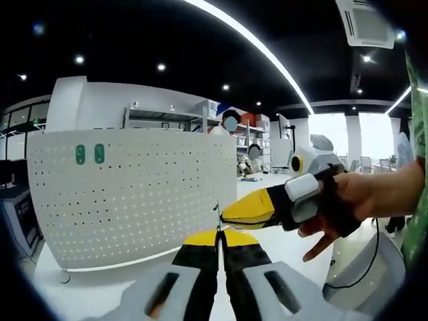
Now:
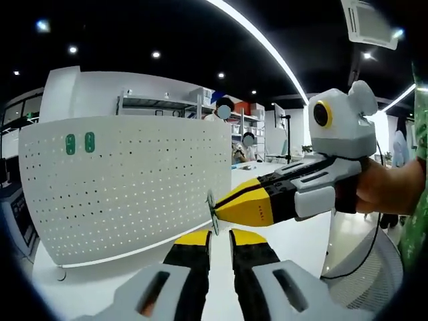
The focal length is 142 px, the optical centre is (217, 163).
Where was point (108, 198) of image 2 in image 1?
[117, 208]
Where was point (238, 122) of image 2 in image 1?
[243, 133]
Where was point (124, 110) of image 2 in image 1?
[130, 121]
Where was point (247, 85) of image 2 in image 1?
[252, 96]
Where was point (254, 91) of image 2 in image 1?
[259, 103]
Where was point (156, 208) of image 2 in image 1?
[163, 219]
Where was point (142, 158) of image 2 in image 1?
[150, 170]
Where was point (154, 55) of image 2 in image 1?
[159, 67]
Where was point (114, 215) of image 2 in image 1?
[121, 223]
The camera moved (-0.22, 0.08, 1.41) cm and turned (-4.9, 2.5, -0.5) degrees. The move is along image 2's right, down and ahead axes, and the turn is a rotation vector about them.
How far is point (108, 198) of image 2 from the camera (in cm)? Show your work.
Same point in image 1: (117, 208)
Lens distortion: too large to triangulate
Depth by eye ≈ 25.3 cm
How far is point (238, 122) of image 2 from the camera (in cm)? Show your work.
Same point in image 1: (243, 133)
Lens distortion: small
Corrected for the turn = (243, 133) rotated by (4.9, -2.5, 0.5) degrees = (237, 121)
Shift in x = 237 - 238 = -1 px, too small to triangulate
Depth by eye ≈ 401.9 cm
